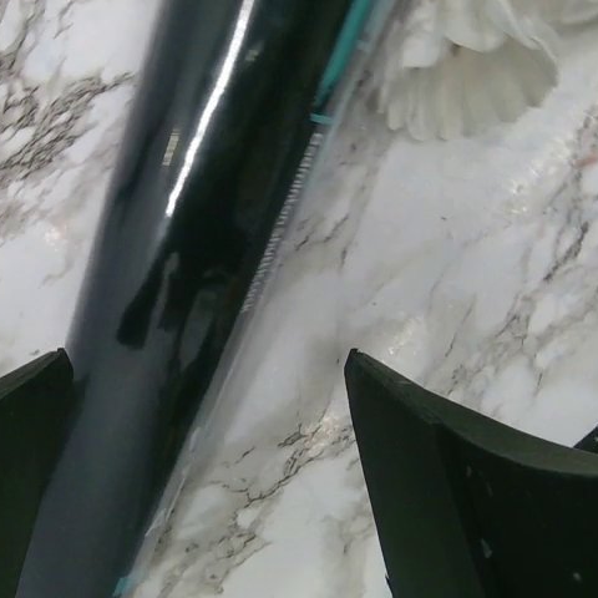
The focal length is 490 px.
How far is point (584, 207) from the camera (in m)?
0.216
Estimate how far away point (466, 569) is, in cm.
7.7
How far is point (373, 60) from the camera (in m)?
0.222
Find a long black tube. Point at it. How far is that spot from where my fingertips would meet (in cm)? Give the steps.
Where the fingertips would meet: at (206, 366), depth ≈ 14.9 cm
Long black tube: at (237, 87), depth ≈ 15.4 cm
Forward = object depth − fingertip depth = 15.4 − 14.9 = 0.5 cm
Right of the fingertips ≈ 0.9 cm
Down from the fingertips ≈ -8.8 cm
Total distance = √(forward² + right² + down²) = √(0.5² + 0.9² + (-8.8)²) = 8.9 cm
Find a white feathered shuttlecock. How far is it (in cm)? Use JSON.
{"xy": [469, 62], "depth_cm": 21.5}
